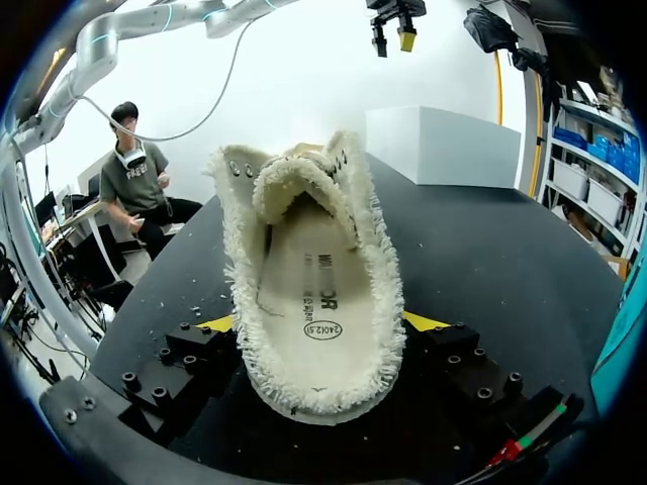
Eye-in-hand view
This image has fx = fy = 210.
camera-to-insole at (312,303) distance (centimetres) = 11
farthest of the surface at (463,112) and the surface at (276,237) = surface at (463,112)
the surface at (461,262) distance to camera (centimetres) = 16
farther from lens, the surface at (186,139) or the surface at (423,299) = surface at (186,139)
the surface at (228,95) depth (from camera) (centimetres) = 114
